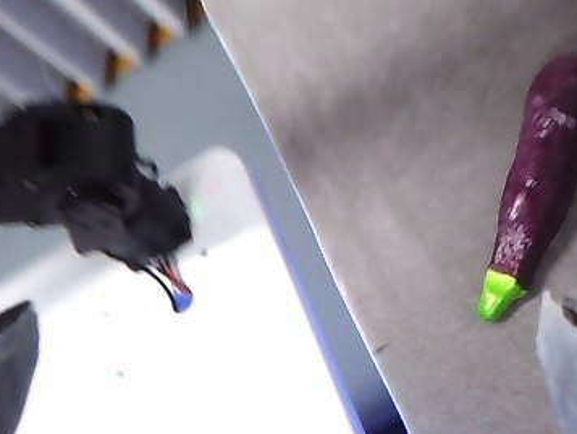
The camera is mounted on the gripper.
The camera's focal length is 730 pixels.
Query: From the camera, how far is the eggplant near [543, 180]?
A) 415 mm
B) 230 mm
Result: A
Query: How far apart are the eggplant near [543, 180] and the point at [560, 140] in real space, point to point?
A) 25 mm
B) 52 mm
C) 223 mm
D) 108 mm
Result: A
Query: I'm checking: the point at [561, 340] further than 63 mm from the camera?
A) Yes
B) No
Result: A
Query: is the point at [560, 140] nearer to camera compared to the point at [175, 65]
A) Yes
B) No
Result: A
